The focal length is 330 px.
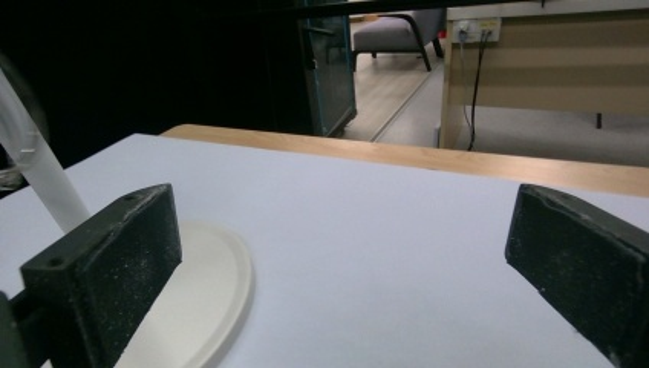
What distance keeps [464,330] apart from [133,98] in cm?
136.8

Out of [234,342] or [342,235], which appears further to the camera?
[342,235]

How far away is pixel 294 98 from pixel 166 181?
1232 millimetres

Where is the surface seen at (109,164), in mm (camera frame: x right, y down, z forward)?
(-363, -32, 560)

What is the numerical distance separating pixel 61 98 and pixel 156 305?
43.08 inches

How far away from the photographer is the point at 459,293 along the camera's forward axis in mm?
248

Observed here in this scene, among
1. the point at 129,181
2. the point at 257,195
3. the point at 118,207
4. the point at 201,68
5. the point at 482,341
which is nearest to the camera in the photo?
the point at 118,207

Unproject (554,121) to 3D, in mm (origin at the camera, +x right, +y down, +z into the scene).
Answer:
(1308, -349, 1871)

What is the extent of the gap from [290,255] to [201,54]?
141.5 cm

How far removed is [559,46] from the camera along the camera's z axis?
1.161 metres

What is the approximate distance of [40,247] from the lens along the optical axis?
388mm

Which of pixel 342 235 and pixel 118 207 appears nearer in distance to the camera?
pixel 118 207

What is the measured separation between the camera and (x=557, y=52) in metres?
1.171

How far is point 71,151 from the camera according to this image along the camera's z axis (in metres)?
1.099

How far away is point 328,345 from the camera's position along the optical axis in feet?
0.751

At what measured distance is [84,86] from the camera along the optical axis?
1.086 meters

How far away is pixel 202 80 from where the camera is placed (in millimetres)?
1506
